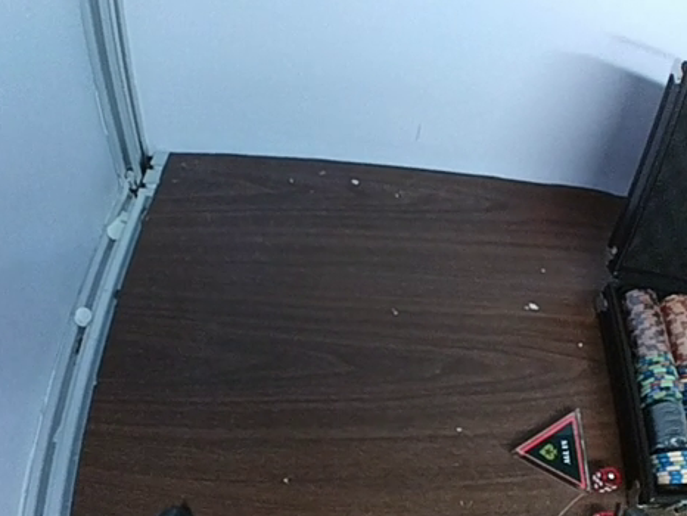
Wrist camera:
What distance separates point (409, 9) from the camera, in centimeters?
roughly 40.8 centimetres
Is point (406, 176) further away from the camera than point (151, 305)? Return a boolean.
true
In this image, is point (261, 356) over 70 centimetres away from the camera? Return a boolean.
false
